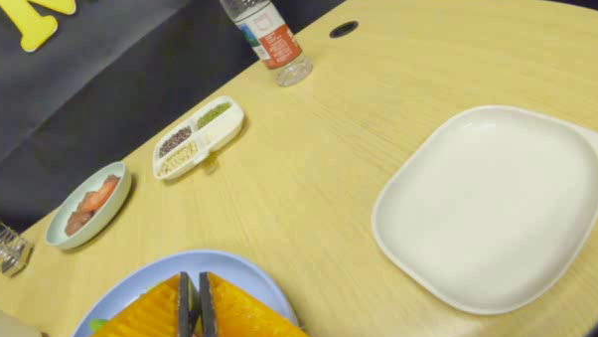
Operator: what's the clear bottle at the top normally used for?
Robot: It's normally used for holding a drink such as water.
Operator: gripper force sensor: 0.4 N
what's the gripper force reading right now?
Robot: The gripper force sensor reads 0.4 N.
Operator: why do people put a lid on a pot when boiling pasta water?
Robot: The lid keeps heat in so the water boils faster.
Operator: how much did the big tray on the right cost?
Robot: Can't tell from a photo
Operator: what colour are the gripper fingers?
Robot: Orange with dark tips
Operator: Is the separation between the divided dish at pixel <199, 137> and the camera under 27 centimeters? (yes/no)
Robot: No
